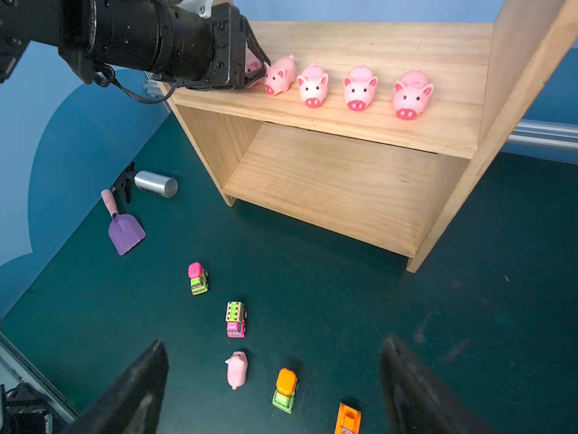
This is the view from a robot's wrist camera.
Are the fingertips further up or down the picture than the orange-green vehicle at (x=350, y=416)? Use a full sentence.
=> The fingertips are further up in the picture.
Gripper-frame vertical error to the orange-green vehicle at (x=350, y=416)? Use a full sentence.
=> In the gripper's frame, the vertical correction needed to align with the orange-green vehicle at (x=350, y=416) is 12.1 in down.
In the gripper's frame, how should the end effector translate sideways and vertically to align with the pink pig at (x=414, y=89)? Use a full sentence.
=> The alignment correction needed for the pink pig at (x=414, y=89) in gripper coordinates is 5.4 in to the right and 2.7 in up.
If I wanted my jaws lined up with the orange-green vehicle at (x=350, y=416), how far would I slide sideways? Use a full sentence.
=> I need to move sideways to line up with the orange-green vehicle at (x=350, y=416), and the move is 4.5 in to the right.
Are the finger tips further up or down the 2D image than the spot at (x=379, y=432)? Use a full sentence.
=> In the 2D image, the finger tips appear further up.
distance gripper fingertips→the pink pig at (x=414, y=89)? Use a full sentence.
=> The gap between the jaw tips and the pink pig at (x=414, y=89) is about 9.7 in.
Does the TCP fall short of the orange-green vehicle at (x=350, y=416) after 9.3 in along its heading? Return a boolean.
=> false
